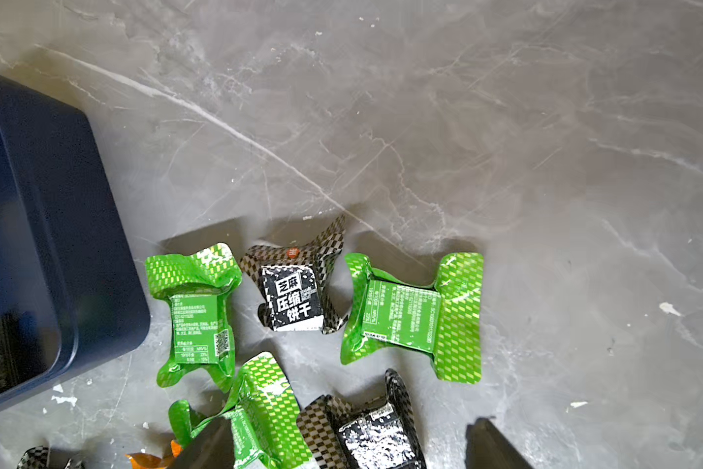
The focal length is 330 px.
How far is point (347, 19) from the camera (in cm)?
21.9
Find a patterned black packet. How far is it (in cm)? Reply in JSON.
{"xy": [361, 440], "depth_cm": 19.4}
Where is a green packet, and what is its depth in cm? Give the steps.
Position in the image: (424, 319)
Endpoints: (350, 315), (478, 318)
Size in pixels = sqrt((478 - 350)^2 + (318 - 315)^2) = 128 px
Physical size ≈ 7.6 cm
Distance from the camera = focal length * physical size / size in pixels = 330 * 7.6 / 128 = 19.6 cm
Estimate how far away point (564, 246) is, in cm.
19.0
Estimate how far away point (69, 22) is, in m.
0.265
